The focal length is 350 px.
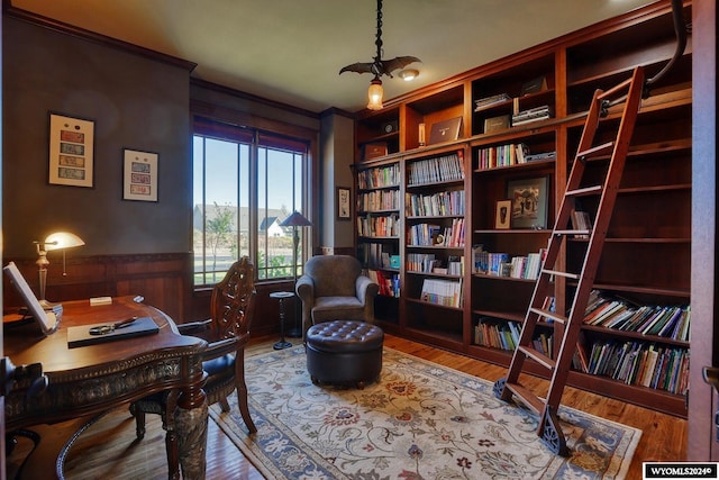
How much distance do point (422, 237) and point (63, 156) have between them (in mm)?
3187

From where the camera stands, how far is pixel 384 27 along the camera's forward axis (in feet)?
8.55

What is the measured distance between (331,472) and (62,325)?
59.6 inches

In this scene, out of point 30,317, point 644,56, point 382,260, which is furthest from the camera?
point 382,260

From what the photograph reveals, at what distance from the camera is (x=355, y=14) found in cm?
244

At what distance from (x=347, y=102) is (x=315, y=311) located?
2.43m

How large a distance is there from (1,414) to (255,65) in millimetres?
3112

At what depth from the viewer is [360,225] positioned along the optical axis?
14.9 feet

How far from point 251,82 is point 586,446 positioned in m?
3.94

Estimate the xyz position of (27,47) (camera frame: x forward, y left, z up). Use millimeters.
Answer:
(2494, 2349, 1359)

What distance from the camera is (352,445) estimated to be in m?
1.96

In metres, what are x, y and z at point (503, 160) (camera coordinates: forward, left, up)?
(3.16, -1.29, 0.72)

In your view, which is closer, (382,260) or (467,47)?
(467,47)

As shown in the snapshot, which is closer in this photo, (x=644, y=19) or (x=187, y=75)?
(x=644, y=19)

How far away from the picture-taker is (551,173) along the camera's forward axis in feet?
10.2

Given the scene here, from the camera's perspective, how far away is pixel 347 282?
3.89 m

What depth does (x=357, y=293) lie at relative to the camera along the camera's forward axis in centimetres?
369

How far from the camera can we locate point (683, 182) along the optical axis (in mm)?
2475

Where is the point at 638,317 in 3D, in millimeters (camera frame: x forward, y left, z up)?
(2467, -1954, -542)

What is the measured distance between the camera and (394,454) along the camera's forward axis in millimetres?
1884

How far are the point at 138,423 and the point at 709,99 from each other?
2831mm

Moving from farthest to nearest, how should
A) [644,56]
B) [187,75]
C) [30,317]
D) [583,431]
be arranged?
1. [187,75]
2. [644,56]
3. [583,431]
4. [30,317]

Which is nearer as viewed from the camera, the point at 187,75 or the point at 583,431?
the point at 583,431
